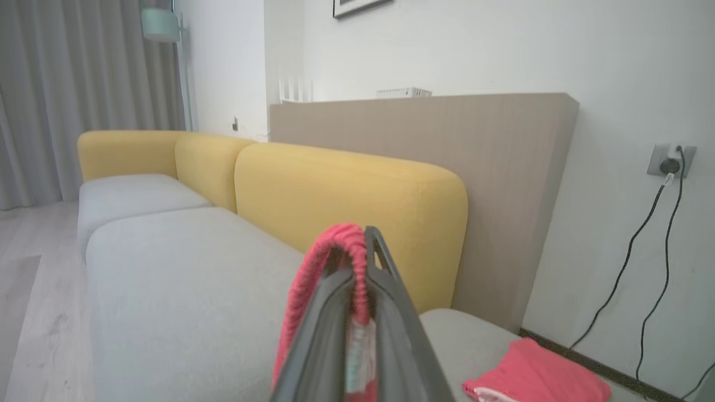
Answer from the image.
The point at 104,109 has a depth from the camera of 2485 mm.
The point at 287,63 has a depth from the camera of 1677 mm.
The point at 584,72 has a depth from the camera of 804 mm.
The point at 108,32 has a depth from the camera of 2368 mm.
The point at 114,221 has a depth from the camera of 1087 mm.
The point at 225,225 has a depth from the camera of 1114 mm.
